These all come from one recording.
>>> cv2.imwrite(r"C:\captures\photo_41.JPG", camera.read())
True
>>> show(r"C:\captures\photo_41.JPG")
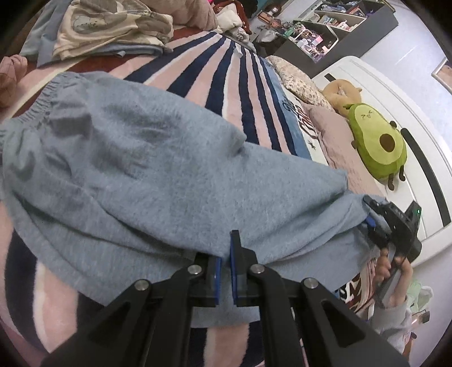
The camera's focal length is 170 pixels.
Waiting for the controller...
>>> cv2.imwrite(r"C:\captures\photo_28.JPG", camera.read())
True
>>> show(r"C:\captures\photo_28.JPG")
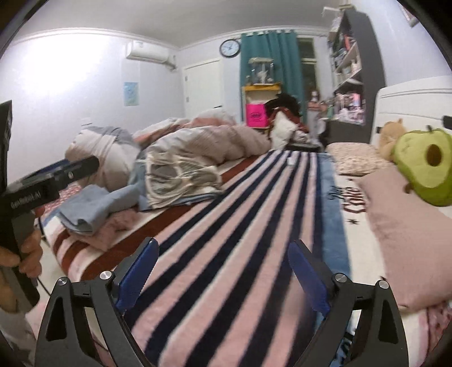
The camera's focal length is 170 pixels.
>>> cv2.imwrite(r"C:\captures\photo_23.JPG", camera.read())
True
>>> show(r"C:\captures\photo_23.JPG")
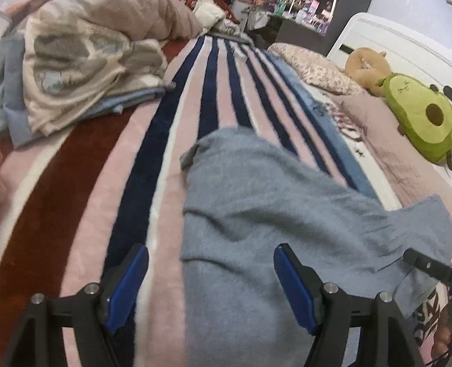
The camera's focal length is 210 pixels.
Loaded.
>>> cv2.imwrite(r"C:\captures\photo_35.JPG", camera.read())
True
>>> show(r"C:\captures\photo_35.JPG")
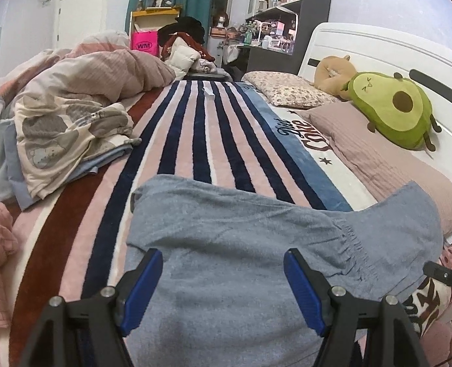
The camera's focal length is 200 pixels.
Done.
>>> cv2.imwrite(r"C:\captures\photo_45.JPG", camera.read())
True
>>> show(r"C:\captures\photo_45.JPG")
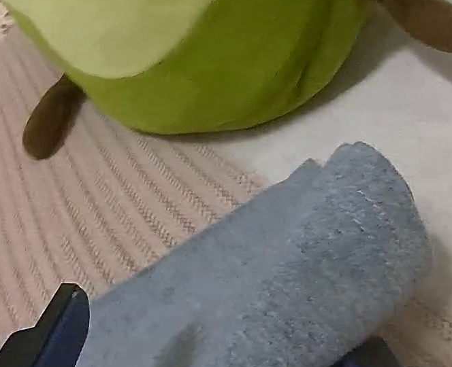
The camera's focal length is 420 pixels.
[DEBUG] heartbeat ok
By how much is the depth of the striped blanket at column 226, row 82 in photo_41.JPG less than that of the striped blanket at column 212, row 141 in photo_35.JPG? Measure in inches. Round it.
5 inches
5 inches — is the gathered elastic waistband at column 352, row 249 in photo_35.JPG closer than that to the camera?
no
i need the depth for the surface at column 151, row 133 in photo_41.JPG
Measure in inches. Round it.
5 inches
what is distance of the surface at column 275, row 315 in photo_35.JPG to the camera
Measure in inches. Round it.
6 inches
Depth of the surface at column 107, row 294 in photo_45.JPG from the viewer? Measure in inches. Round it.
7 inches
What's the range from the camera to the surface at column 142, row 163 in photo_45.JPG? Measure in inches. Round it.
10 inches
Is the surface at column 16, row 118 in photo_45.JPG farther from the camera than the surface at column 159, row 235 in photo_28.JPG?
no
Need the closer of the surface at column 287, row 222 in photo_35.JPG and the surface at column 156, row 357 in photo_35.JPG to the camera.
the surface at column 156, row 357 in photo_35.JPG
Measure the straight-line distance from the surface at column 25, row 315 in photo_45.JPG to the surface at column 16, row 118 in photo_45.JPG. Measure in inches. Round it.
7 inches
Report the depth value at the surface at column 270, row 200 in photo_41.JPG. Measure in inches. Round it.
6 inches
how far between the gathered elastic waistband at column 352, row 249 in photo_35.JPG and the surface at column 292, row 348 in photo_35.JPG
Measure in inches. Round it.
7 inches
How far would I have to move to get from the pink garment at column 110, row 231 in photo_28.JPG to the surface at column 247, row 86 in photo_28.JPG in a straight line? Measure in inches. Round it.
117 inches
